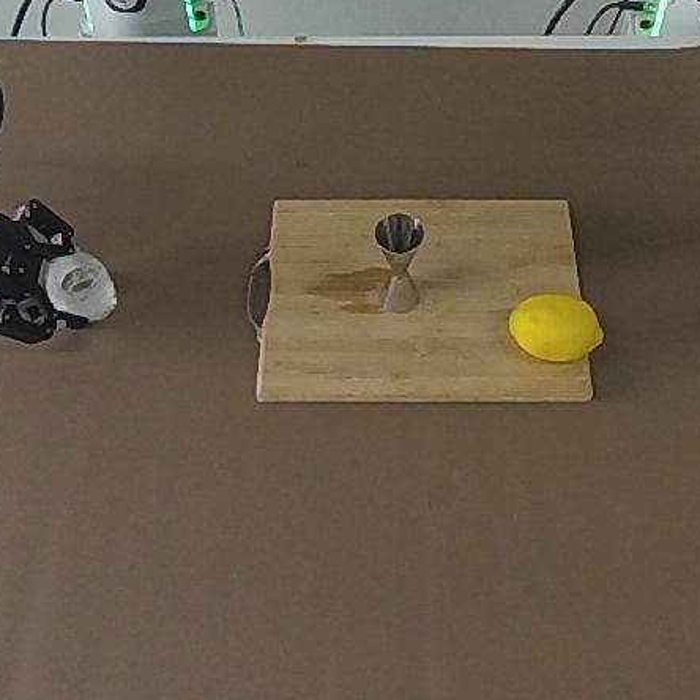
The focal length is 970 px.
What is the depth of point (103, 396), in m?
0.956
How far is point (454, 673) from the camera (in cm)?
81.0
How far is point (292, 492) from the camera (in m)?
0.899
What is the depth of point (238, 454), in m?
0.922
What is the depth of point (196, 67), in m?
1.227
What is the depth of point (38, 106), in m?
1.180
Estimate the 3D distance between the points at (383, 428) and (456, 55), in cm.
52.2
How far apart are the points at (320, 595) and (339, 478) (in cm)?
10.7
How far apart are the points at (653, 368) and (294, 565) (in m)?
0.404
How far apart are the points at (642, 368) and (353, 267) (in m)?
0.316
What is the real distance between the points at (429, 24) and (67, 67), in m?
0.987
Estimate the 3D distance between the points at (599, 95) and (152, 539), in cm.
72.8
